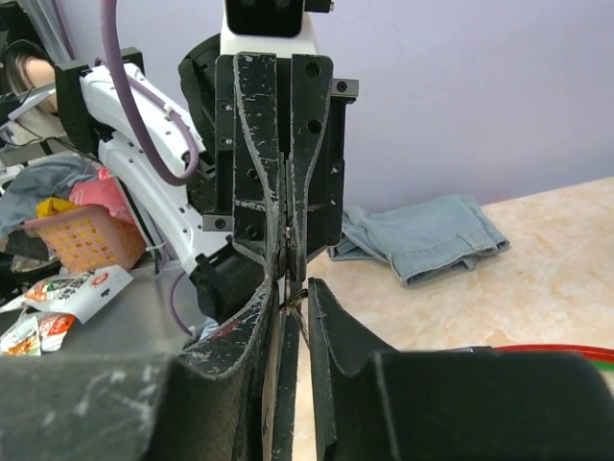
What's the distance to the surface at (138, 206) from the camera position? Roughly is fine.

About 30 inches

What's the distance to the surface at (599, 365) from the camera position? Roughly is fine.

About 15 inches

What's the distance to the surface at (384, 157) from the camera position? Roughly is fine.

About 29 inches

